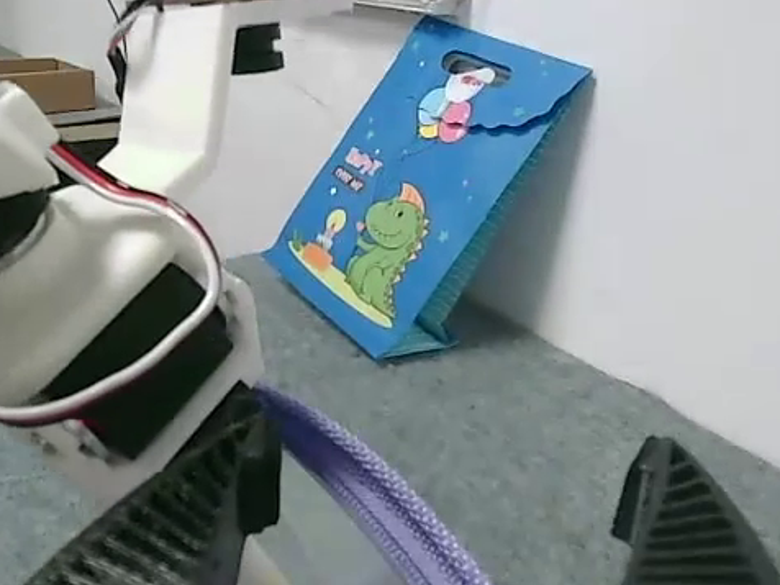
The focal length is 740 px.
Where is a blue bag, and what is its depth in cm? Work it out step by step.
Location: (438, 190)
Edge pixels: (340, 328), (494, 39)
Span in pixels = sqrt((494 - 340)**2 + (328 - 39)**2) = 327 px
True span ~ 25.6 cm
Distance from the camera = focal length * true span / span in pixels = 740 * 25.6 / 327 = 57.9 cm
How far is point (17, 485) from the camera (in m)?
0.421
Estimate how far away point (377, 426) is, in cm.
49.0
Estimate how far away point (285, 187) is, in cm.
86.5
